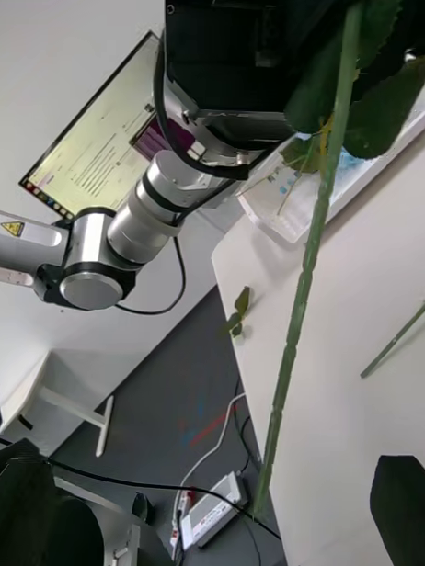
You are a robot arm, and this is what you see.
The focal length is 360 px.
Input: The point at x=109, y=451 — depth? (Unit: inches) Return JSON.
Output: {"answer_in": 104.0}
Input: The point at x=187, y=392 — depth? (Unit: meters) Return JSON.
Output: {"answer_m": 2.284}
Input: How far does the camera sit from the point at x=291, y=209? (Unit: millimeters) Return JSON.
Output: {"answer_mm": 851}
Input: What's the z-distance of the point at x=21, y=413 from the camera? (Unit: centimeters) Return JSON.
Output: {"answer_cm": 246.3}
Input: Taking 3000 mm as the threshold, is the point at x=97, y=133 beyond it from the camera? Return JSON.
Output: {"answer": false}
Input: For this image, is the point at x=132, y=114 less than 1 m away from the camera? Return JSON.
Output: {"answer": false}
